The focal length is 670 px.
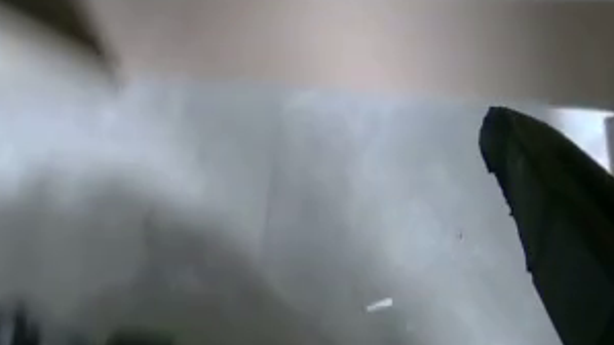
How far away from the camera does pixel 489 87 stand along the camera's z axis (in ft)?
1.89

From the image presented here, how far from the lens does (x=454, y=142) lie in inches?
27.77

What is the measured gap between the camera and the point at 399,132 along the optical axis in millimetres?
705

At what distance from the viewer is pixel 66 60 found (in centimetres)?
43.7

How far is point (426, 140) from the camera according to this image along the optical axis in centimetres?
70.5

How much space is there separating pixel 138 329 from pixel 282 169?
235 millimetres

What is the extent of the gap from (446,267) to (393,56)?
247 millimetres

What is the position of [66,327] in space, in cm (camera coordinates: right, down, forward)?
(-26.7, 17.4, 72.0)

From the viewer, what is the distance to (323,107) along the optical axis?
707mm

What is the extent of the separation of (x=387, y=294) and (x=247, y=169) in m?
0.19

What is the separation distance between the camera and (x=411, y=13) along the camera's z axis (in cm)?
56.8

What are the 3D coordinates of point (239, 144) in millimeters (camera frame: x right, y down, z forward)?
(-73, -29, 706)

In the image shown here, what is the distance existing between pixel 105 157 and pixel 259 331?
0.817 feet

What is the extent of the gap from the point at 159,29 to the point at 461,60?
0.25 m

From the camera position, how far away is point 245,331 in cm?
71.9

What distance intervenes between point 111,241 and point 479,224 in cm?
38.1

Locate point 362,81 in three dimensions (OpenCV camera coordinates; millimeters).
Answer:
(44, -77, 576)

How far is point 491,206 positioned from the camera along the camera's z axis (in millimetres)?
714
